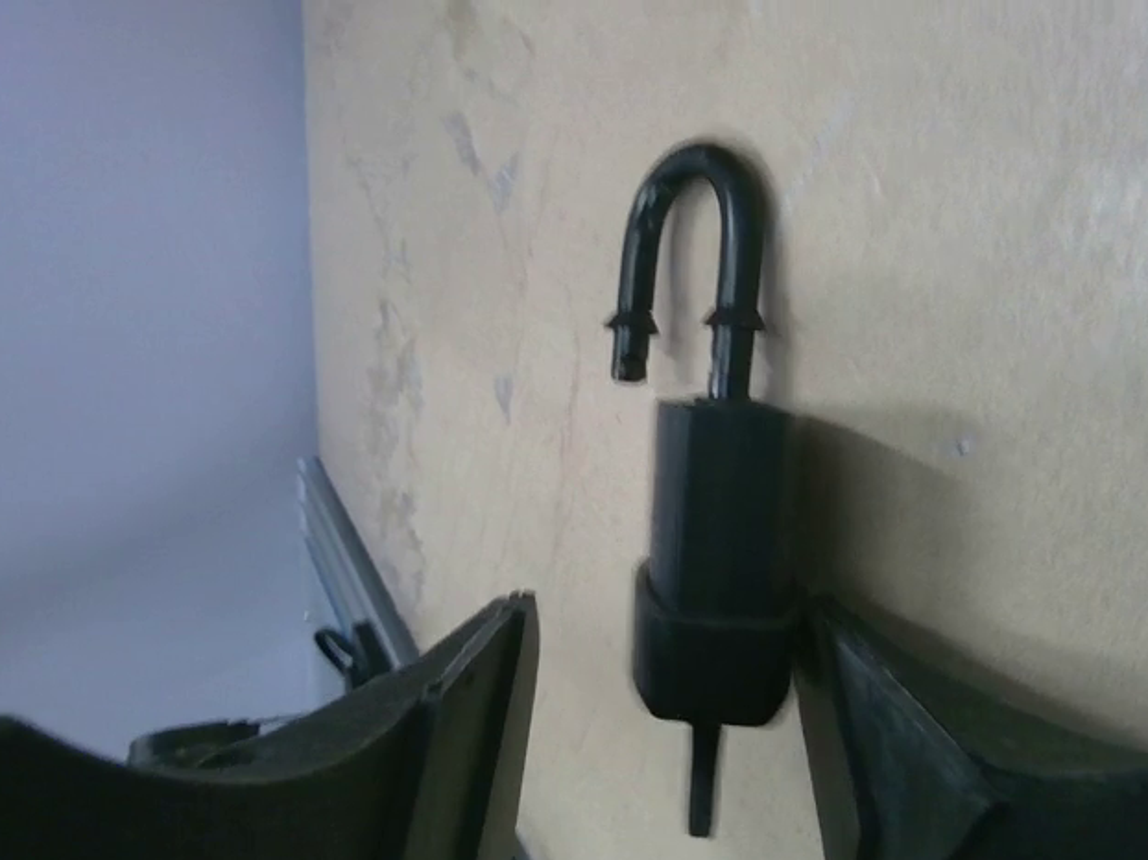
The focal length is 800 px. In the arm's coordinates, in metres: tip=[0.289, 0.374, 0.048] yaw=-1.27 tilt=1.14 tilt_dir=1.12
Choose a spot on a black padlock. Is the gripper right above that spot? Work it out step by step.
Black padlock: at (713, 589)
Where the gripper would land: (667, 595)
Offset right in the picture ~ 0.016 m
Offset up in the picture ~ 0.005 m
Picture right, in the arm's axes = (cos(yaw), sin(yaw)) = (cos(-1.27), sin(-1.27)) = (0.296, -0.955)
Picture up, in the arm's axes = (-sin(yaw), cos(yaw)) = (0.955, 0.296)
Move = offset right * picture right + offset up * picture up = 0.016 * (0.296, -0.955) + 0.005 * (0.955, 0.296) = (0.010, -0.014) m
Goal = tip + move = (0.289, 0.374) + (0.010, -0.014) = (0.299, 0.360) m
Length of the move = sqrt(0.010**2 + (-0.014)**2) = 0.017 m
Lined up (within 0.02 m)? 0.017 < 0.02, so yes
